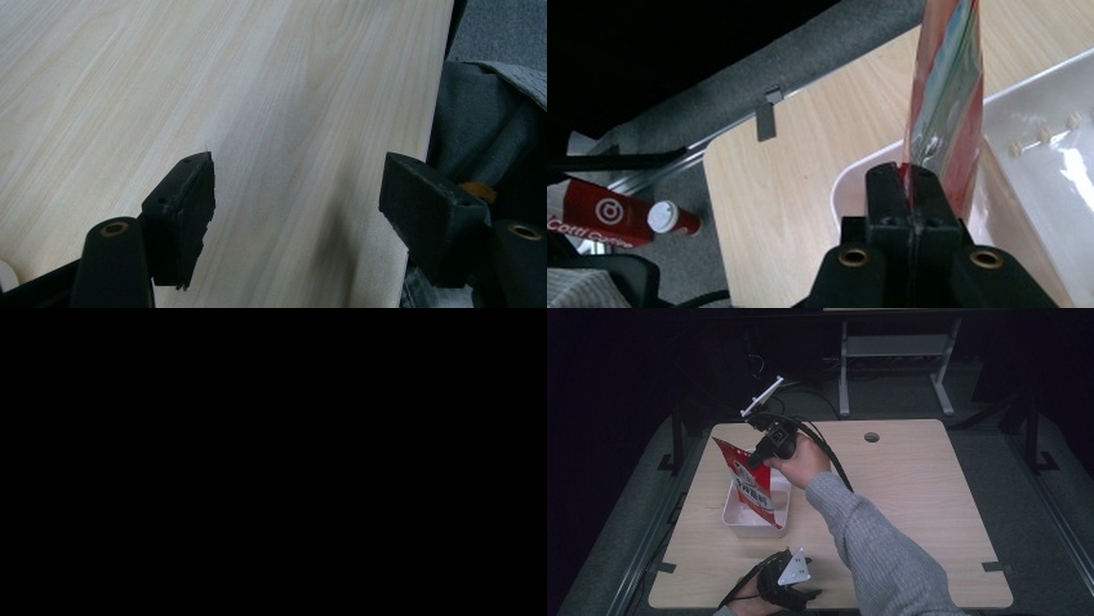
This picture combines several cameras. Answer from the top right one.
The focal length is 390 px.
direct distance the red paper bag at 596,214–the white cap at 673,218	22.5 cm.
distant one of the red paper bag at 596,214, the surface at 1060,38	The red paper bag at 596,214.
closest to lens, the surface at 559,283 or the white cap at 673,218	The surface at 559,283.
